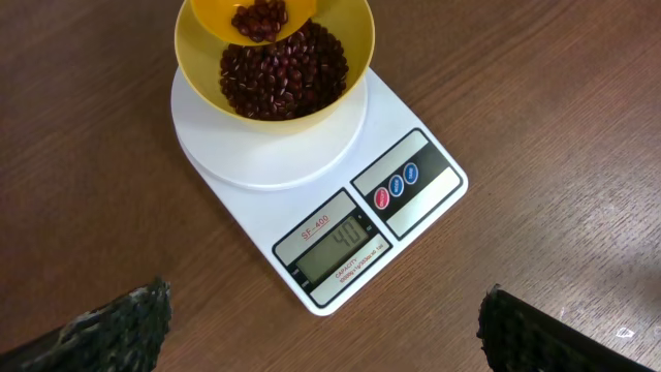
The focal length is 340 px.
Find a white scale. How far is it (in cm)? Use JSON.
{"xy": [336, 190], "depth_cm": 24.2}
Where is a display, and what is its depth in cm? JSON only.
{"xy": [347, 237], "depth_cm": 23.9}
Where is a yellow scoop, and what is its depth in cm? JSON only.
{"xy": [212, 14], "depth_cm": 19.9}
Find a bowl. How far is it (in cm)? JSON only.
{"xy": [343, 16], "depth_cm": 22.8}
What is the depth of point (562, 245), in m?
0.257
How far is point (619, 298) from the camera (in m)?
0.249
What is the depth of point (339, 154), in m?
0.237
